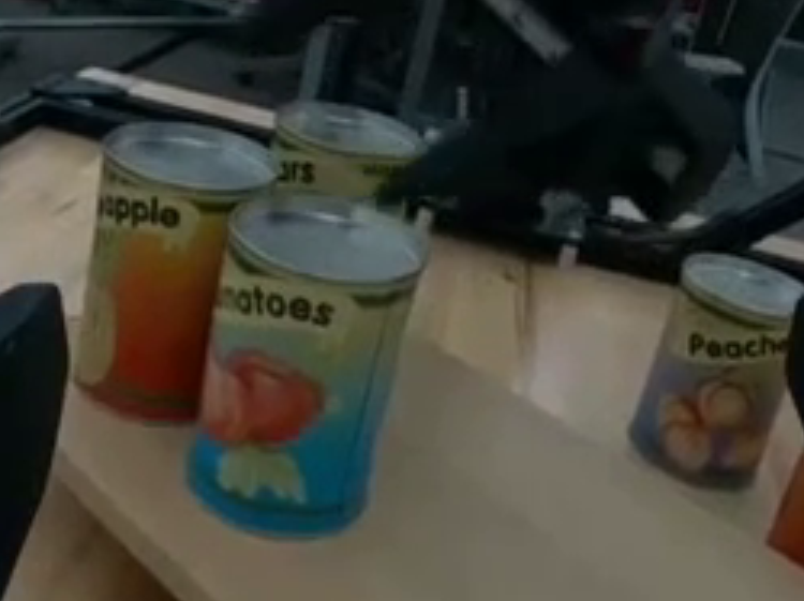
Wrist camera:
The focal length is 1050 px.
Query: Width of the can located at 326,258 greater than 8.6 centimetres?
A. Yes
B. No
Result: B
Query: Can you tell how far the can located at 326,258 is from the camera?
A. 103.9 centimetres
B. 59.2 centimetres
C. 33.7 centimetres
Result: C
